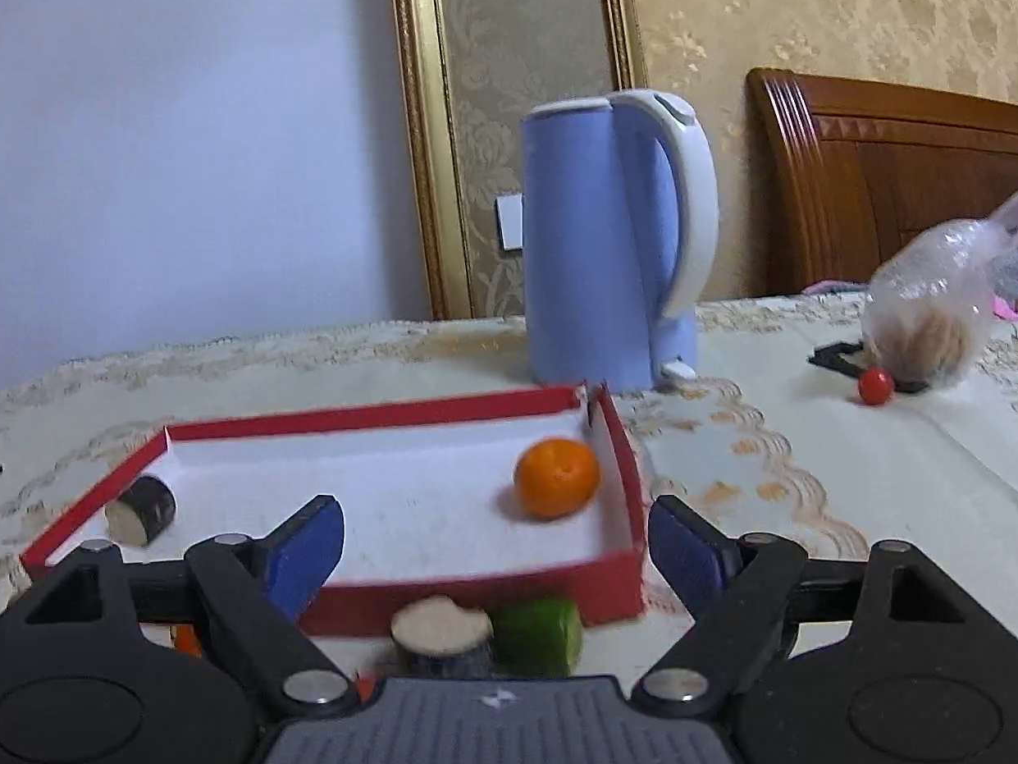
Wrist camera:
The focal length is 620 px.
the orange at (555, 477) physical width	4.5 cm
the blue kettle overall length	23.2 cm
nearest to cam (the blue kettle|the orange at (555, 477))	the orange
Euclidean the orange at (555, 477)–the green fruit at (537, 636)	11.4 cm
